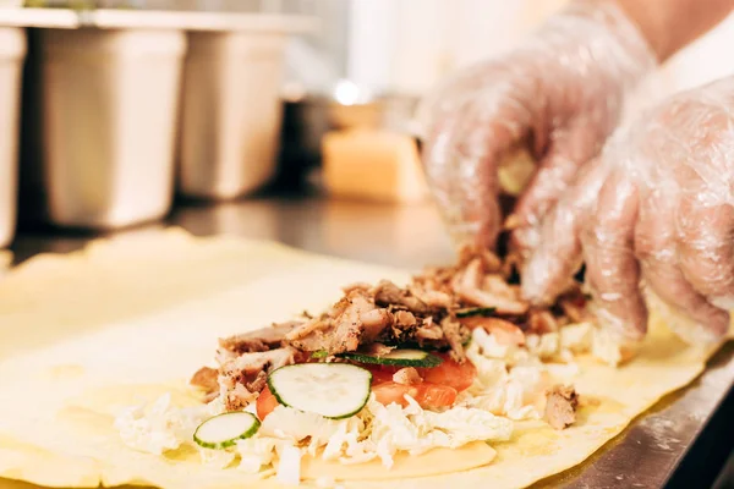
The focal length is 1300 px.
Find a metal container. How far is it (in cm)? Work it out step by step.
Location: (109, 124)
Opposite edges: (102, 226), (116, 31)
Span in pixels = √((116 − 102)² + (226 − 31)²) = 196 px
Actual span ≈ 14.0 cm
Depth = focal length × actual span / span in pixels = 1300 × 14.0 / 196 = 92.9 cm
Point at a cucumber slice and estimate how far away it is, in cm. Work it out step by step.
Location: (322, 388)
Opposite edges: (268, 384), (370, 391)
Span in pixels = √((370 − 268)² + (391 − 384)²) = 102 px
Actual span ≈ 4.4 cm
Depth = focal length × actual span / span in pixels = 1300 × 4.4 / 102 = 56.1 cm
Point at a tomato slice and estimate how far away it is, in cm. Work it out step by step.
Location: (416, 393)
Opposite edges: (372, 391), (455, 396)
Span in pixels = √((455 − 372)² + (396 − 391)²) = 83 px
Actual span ≈ 3.8 cm
Depth = focal length × actual span / span in pixels = 1300 × 3.8 / 83 = 59.5 cm
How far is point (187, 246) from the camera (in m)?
0.93
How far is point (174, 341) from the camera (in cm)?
71.3
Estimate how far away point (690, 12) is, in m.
0.86
